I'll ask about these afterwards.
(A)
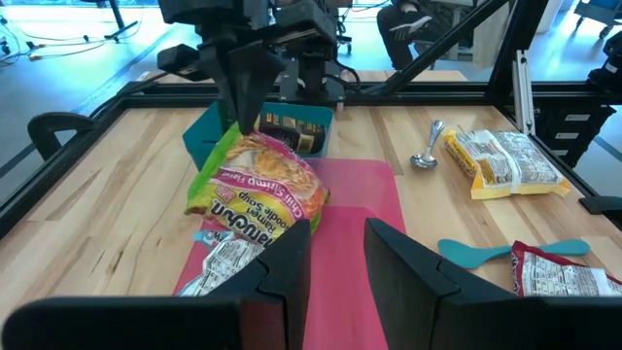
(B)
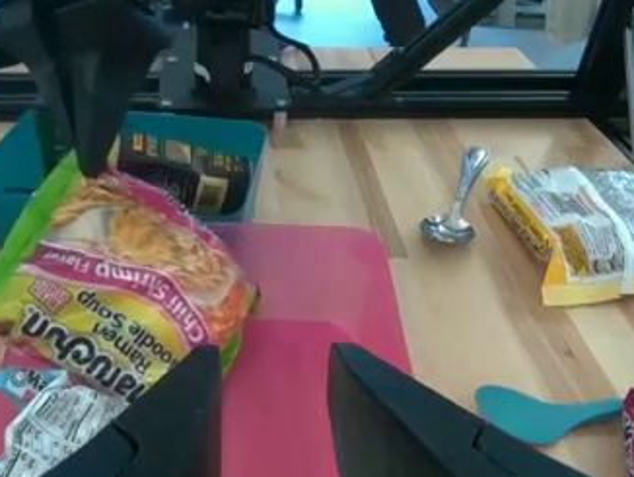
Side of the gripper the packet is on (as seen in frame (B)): right
